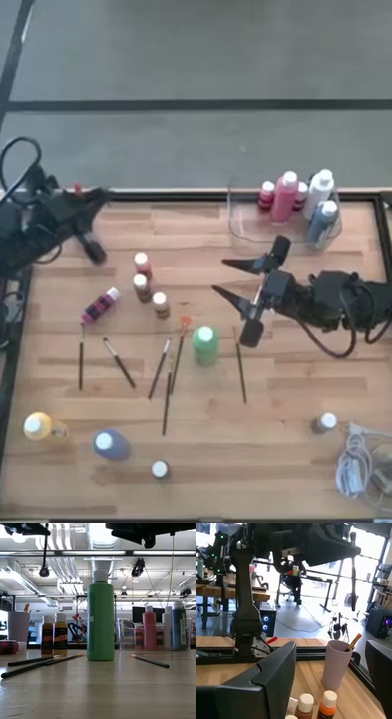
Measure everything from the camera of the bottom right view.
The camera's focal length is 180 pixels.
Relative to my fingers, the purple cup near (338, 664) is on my right.
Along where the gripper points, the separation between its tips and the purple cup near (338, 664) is 12.8 inches.
